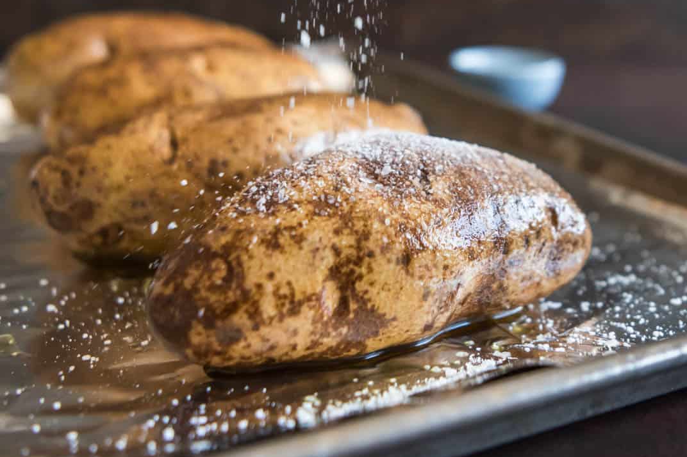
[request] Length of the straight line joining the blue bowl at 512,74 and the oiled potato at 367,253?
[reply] About 298 mm.
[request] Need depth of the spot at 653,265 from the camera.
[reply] It's 559 mm away.
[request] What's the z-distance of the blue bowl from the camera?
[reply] About 765 mm.
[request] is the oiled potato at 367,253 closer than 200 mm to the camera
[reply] Nope.
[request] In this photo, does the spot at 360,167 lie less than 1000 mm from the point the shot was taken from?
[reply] Yep.
